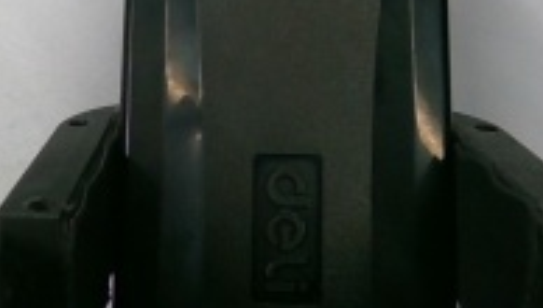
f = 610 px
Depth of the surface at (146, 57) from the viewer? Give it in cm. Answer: 8.0
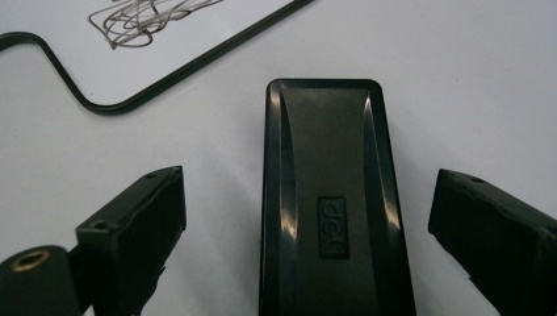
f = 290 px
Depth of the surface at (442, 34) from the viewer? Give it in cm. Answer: 16.7
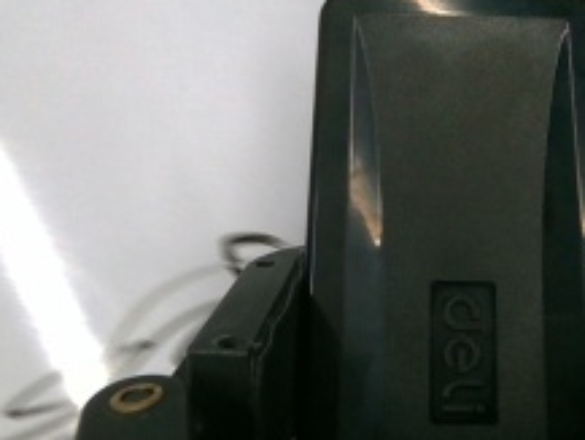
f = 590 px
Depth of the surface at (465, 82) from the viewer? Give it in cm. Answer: 8.4
